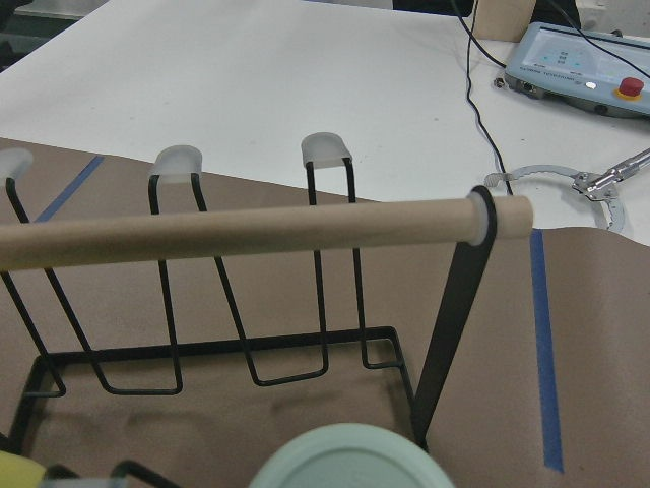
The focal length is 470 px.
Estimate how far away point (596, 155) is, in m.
0.63
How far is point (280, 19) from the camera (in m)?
0.93
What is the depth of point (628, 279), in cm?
35.5
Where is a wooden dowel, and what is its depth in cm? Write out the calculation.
Location: (147, 238)
Edge pixels: (237, 211), (240, 253)
Size in pixels = √((240 − 237)² + (253 − 211)²) = 42 px
Actual size ≈ 1.3 cm
Depth = focal length × actual size ÷ size in pixels = 470 × 1.3 ÷ 42 = 14.5 cm
